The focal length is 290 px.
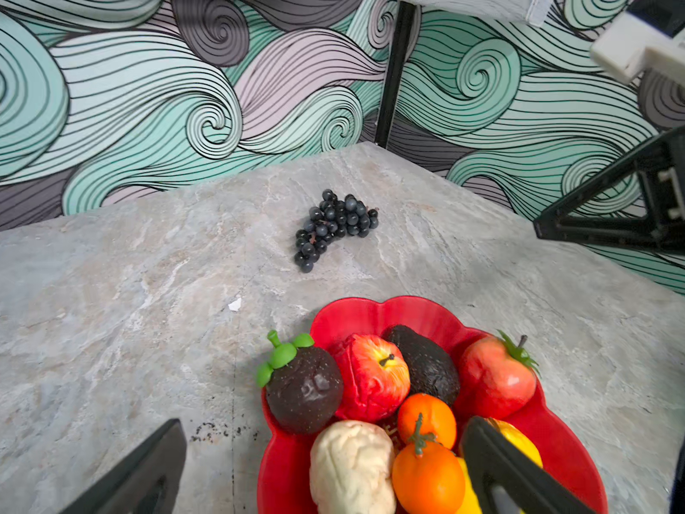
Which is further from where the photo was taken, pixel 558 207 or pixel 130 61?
pixel 130 61

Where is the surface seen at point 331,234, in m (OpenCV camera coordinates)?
(-0.019, -0.031, 0.445)

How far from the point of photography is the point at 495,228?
555 mm

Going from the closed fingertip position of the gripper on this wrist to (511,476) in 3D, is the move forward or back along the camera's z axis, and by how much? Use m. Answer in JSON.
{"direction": "back", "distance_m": 0.020}

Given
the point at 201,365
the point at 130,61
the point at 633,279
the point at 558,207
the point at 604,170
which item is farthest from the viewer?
the point at 633,279

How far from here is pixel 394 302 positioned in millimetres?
319

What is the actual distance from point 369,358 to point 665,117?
1.997 ft

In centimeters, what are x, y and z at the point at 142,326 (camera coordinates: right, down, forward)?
(-22.6, 7.3, 30.9)

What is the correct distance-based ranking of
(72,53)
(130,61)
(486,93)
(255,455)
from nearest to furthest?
1. (255,455)
2. (72,53)
3. (130,61)
4. (486,93)

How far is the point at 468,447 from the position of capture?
0.301ft

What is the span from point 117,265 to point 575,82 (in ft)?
2.61

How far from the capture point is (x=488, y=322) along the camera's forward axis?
383mm

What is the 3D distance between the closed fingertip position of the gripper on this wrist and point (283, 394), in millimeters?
120

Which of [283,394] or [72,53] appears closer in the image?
[283,394]

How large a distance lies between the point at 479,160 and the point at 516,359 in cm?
56.2

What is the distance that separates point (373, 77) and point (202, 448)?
31.87 inches

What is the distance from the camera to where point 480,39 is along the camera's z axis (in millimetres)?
628

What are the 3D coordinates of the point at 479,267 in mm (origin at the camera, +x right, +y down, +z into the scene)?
(212, 15, 465)

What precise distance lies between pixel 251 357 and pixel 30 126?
0.45m

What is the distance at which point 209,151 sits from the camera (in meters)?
0.57

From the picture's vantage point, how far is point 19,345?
27.3cm

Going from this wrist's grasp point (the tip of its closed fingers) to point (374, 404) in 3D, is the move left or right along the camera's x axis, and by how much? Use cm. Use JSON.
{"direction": "right", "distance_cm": 3.2}

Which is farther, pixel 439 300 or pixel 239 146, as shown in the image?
pixel 239 146

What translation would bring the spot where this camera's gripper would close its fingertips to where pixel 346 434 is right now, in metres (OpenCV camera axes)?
(0.009, 0.062, 0.106)

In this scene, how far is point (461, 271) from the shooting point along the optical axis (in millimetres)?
453

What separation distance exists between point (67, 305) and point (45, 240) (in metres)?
0.15

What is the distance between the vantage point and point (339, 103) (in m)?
0.73
